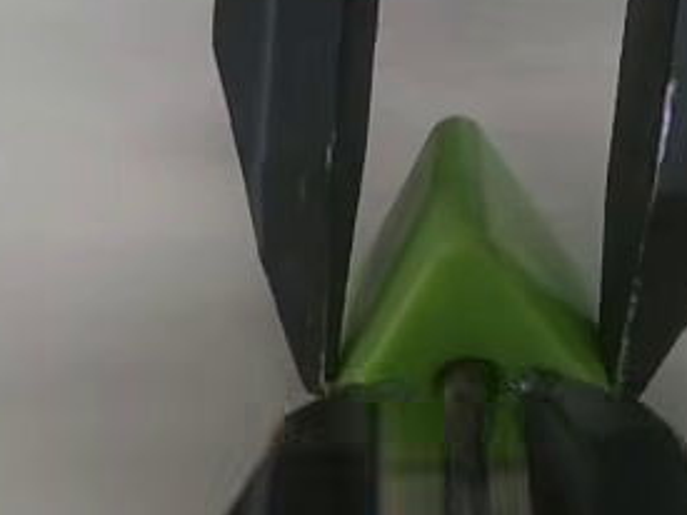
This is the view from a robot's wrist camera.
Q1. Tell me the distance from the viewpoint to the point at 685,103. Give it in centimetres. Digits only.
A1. 9.8

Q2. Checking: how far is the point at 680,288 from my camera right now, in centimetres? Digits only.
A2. 10.3

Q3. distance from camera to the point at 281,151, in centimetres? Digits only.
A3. 10.5

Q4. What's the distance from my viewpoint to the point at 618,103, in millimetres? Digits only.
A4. 111

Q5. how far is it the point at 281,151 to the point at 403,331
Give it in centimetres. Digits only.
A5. 2.3

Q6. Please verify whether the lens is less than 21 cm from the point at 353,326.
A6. yes

